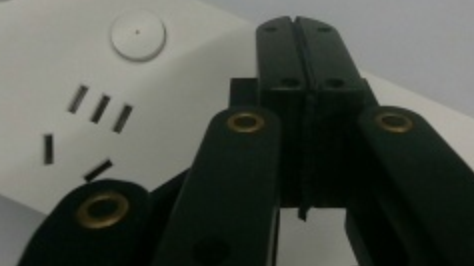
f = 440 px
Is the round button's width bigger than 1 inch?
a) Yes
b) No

b

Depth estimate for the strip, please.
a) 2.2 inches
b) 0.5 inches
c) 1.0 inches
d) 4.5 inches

d

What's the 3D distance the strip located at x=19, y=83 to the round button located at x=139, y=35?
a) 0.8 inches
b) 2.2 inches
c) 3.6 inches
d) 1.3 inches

d

